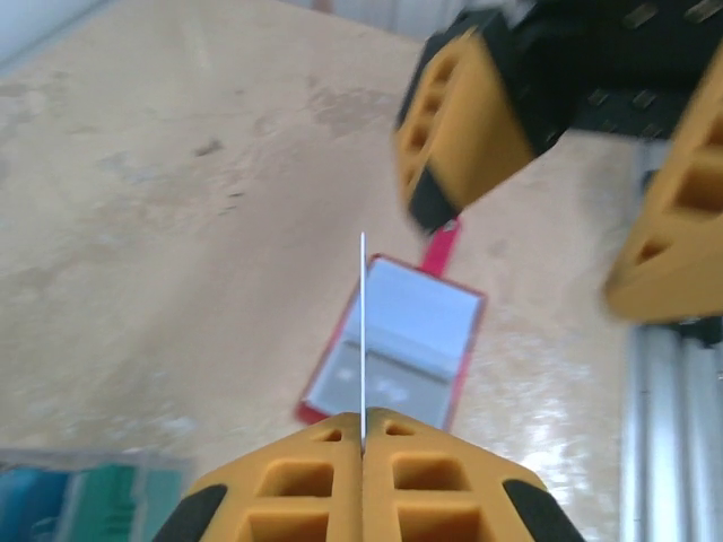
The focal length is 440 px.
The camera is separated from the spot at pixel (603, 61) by 14.2cm.
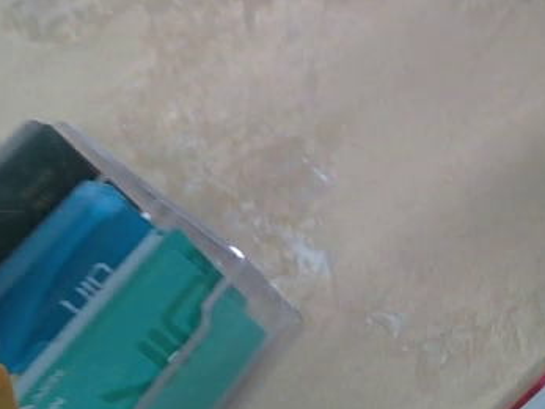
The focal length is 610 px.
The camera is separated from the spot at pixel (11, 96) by 36.5cm.
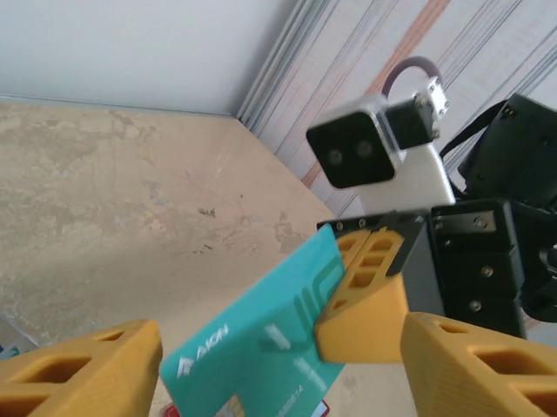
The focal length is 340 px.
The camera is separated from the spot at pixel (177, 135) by 65.8cm.
